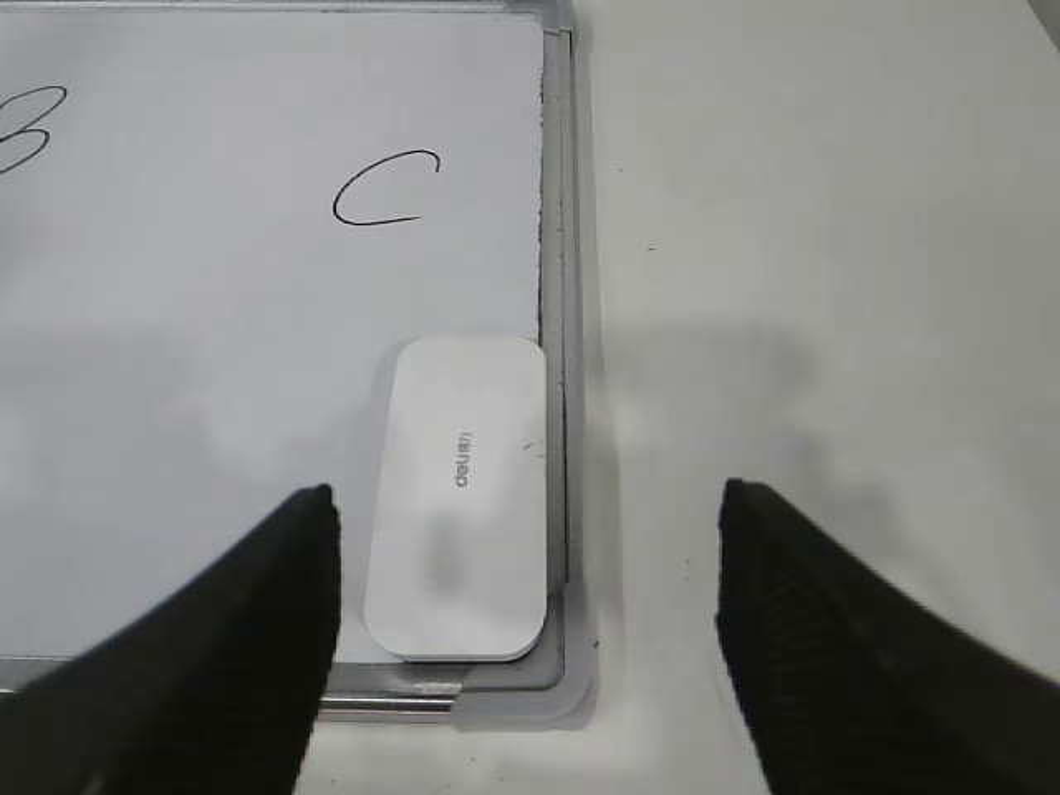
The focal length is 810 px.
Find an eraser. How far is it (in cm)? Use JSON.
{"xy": [459, 494], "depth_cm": 29.0}
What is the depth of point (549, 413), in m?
0.348
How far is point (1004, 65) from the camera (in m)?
0.503
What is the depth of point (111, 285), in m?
0.394
